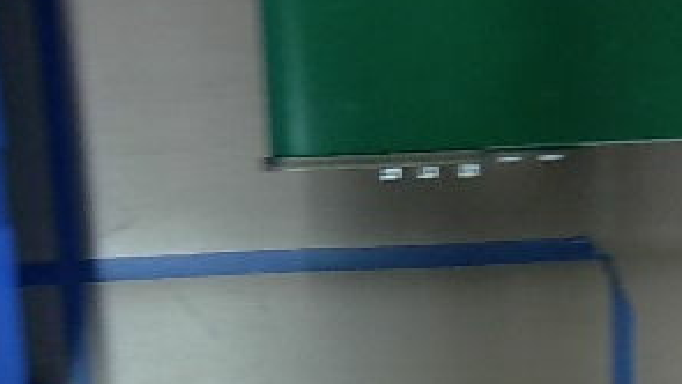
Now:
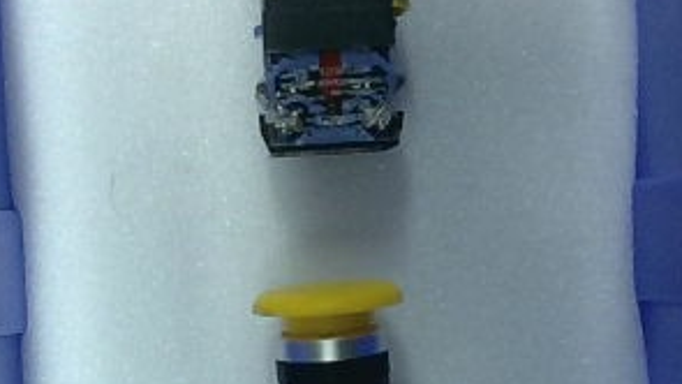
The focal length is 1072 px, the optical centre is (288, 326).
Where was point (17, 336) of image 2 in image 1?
out of view
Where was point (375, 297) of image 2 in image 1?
out of view
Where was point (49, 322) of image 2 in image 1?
out of view
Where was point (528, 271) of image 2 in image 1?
out of view
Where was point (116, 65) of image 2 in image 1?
out of view
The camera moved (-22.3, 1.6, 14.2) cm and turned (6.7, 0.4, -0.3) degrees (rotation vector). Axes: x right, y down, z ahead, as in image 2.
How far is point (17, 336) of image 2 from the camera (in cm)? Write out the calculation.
Same point in image 1: out of view, so can't triangulate
Depth ~ 29.1 cm
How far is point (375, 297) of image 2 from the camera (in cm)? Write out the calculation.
Same point in image 1: out of view, so can't triangulate
Depth ~ 26.4 cm
